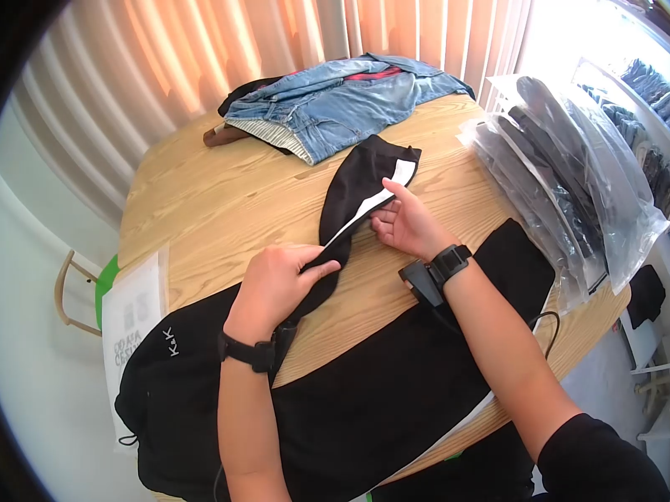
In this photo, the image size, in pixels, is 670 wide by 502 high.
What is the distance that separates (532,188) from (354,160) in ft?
1.133

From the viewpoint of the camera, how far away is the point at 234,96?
616mm

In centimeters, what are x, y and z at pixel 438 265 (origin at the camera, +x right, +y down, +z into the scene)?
(13.7, 2.0, 32.4)

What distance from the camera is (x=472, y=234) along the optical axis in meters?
0.400

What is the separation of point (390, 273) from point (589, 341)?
1.325ft

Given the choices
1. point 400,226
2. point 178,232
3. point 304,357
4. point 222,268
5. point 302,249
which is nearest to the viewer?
point 302,249

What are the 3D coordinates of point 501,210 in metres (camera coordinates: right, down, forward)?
(0.309, -0.080, 0.406)

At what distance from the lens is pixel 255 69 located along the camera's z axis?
0.770 meters

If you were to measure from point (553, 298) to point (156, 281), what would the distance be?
775mm

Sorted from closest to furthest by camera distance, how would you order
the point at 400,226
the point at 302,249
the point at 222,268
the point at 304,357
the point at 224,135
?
the point at 302,249, the point at 304,357, the point at 400,226, the point at 222,268, the point at 224,135

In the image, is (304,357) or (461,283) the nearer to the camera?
(461,283)

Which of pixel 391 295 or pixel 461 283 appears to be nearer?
pixel 461 283

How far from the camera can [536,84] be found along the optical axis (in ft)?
0.816

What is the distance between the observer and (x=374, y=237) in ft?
1.423

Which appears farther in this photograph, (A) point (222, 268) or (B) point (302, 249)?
(A) point (222, 268)

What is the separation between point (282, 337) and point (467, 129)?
0.533 meters

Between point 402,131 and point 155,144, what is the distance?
930mm

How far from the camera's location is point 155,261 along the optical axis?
49.0cm

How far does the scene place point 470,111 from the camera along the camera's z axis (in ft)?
1.915

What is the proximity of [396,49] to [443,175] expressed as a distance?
85.7cm

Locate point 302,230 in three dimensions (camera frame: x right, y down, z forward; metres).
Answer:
(-0.058, -0.036, 0.461)

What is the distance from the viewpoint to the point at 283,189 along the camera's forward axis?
0.523 meters

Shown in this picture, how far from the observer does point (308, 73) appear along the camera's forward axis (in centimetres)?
62.3
